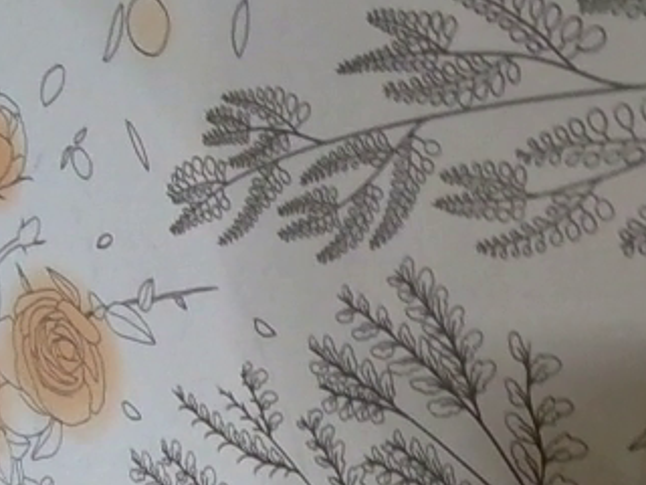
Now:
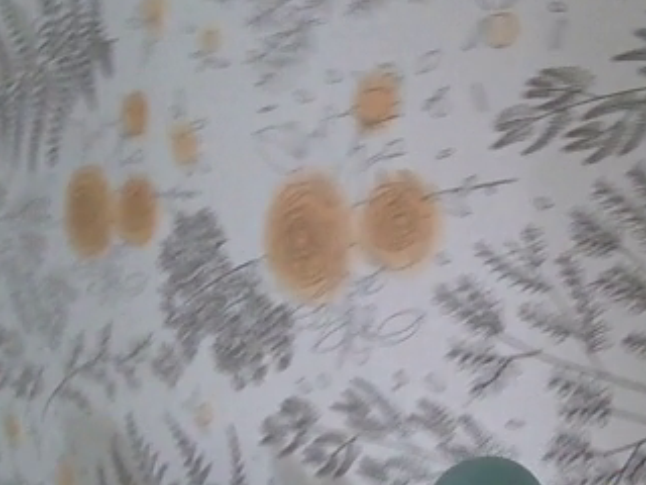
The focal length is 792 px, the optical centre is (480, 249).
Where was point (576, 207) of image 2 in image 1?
[316, 335]
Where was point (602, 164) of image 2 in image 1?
[346, 262]
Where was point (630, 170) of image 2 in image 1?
[394, 274]
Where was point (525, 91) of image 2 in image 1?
[206, 134]
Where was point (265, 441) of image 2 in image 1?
out of view
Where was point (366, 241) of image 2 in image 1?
[21, 379]
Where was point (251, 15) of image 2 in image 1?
out of view
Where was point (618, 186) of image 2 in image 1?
[378, 302]
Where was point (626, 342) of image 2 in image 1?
out of view
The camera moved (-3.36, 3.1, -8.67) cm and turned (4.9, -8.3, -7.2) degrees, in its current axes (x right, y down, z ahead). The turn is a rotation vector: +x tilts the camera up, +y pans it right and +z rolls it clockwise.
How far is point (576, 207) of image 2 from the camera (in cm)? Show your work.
In image 1: (316, 335)
Lens distortion: small
With the camera's turn undone = (316, 335) rotated by (-4.9, 8.3, 7.2) degrees = (418, 388)
Parallax in y = 388 - 207 = 181 px
Pixels from centre = 388 - 249 = 139 px
Depth = (focal length * move down - pixels from centre * move ahead) / parallax = (792 * 3.1 - 139 * (-8.67)) / 181 = (2455.2 - (-1205.13)) / 181 = 3660.33 / 181 = 20.2 cm
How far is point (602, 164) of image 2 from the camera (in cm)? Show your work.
In image 1: (346, 262)
Lens distortion: small
With the camera's turn undone = (346, 262) rotated by (-4.9, 8.3, 7.2) degrees = (457, 320)
Parallax in y = 320 - 164 = 156 px
Pixels from centre = 320 - 249 = 71 px
Depth = (focal length * move down - pixels from centre * move ahead) / parallax = (792 * 3.1 - 71 * (-8.67)) / 156 = (2455.2 - (-615.57)) / 156 = 3070.77 / 156 = 19.7 cm
